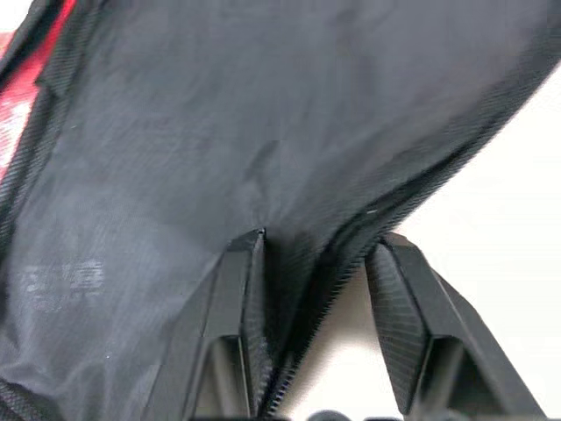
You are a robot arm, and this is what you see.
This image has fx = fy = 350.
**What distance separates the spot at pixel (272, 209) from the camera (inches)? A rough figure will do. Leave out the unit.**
4

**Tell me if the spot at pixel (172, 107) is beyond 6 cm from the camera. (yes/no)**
yes

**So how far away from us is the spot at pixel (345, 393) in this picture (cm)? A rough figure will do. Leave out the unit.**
9

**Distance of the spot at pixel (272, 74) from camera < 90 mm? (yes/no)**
no

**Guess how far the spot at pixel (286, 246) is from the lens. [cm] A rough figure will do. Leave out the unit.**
11

